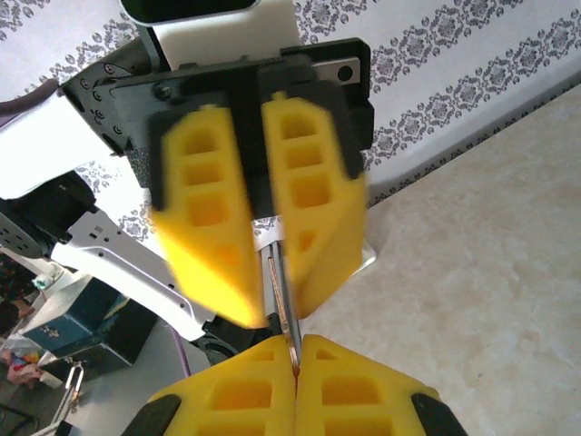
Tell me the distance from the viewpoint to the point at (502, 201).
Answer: Its depth is about 534 millimetres.
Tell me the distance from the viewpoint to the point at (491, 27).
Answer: Its depth is about 625 millimetres.
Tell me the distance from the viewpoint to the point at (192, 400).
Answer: Its depth is about 62 millimetres.
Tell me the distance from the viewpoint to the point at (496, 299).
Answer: Its depth is about 429 millimetres.
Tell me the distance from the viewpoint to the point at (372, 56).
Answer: Its depth is about 631 millimetres.
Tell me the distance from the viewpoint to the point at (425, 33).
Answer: Its depth is about 619 millimetres.
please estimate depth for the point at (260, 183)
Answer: Its depth is about 150 millimetres.
